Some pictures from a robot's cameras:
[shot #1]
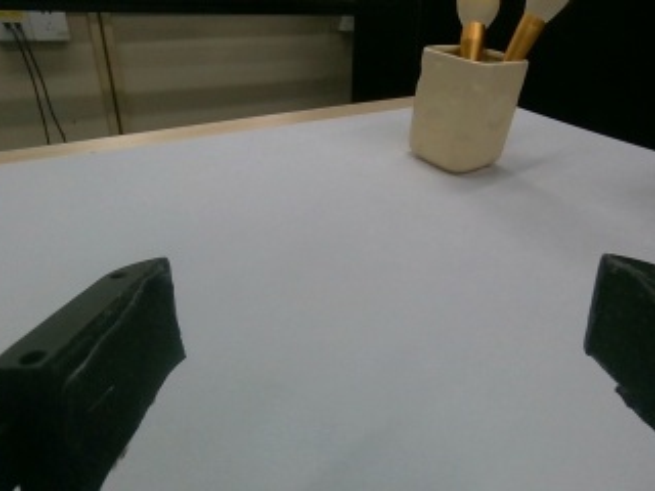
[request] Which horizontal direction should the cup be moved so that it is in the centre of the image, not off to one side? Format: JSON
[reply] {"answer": "left"}
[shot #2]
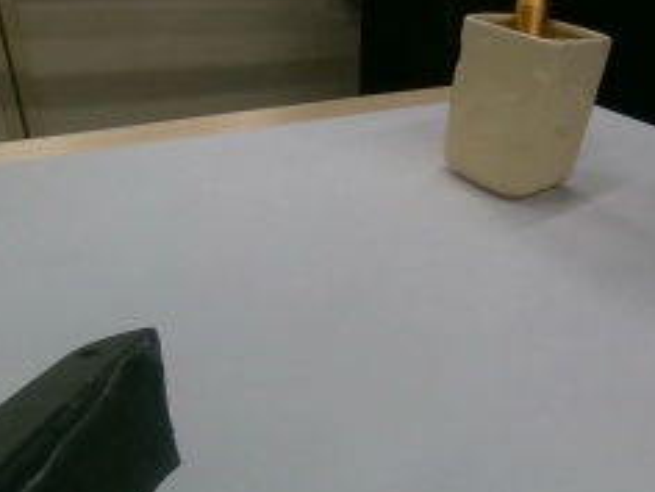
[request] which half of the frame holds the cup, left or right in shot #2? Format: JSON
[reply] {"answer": "right"}
